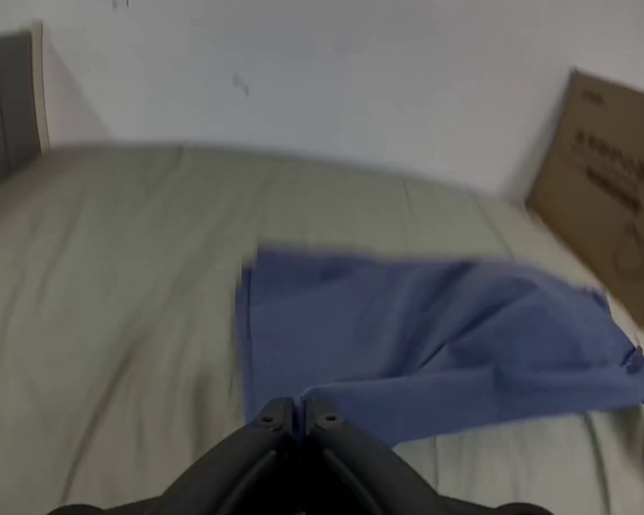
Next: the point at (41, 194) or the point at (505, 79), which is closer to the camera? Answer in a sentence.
Of the point at (41, 194) and the point at (505, 79), nearest the camera position is the point at (41, 194).
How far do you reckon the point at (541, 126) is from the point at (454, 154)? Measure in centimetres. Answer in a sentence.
The distance separating the point at (541, 126) and the point at (454, 154) is roughly 32.7 centimetres.
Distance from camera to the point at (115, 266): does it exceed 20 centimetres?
Yes.
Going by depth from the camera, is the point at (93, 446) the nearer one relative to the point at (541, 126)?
Yes.
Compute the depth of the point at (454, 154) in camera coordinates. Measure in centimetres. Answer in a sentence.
Measured from the camera, the point at (454, 154) is 84.2 centimetres away.
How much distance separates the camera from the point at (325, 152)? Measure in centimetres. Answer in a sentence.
Measured from the camera, the point at (325, 152) is 81.3 centimetres away.
